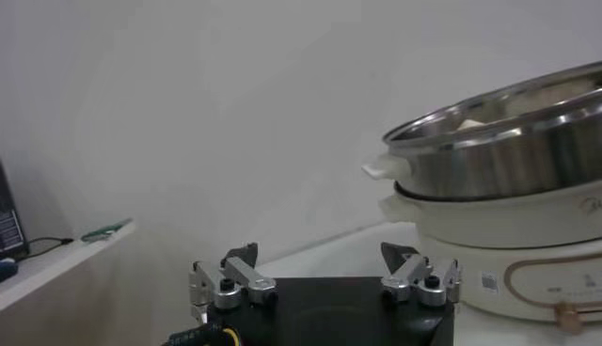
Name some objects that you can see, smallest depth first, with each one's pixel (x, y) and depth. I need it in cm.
- white electric cooking pot: [505, 183], 28.3 cm
- green object: [102, 233], 54.2 cm
- black laptop: [13, 243], 64.5 cm

